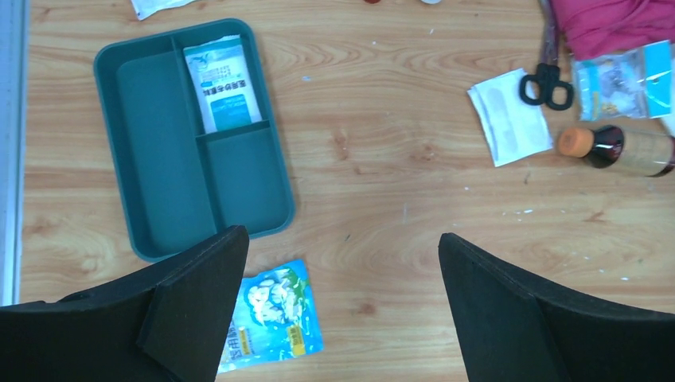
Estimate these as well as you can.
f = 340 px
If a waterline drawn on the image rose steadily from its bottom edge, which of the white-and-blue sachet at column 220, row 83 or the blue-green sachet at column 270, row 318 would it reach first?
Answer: the blue-green sachet
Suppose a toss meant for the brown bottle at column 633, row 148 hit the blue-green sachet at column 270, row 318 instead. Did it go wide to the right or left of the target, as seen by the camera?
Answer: left
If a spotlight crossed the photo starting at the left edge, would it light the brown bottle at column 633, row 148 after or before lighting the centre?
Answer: after
